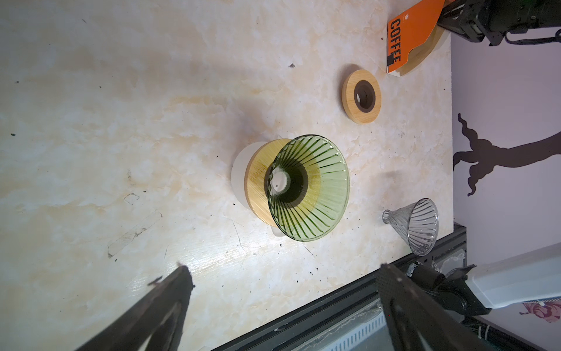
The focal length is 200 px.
<question>How far is it from the surface at (x=131, y=252) over to the surface at (x=372, y=44), in cm? Digits only.</question>
<answer>57</answer>
<question>Distance of the surface at (x=173, y=273) from the lens, in cm? Digits only.</question>
<answer>8</answer>
<question>the camera and the surface at (x=372, y=44) more than 80 centimetres apart? Reply YES or NO.</question>
<answer>NO</answer>
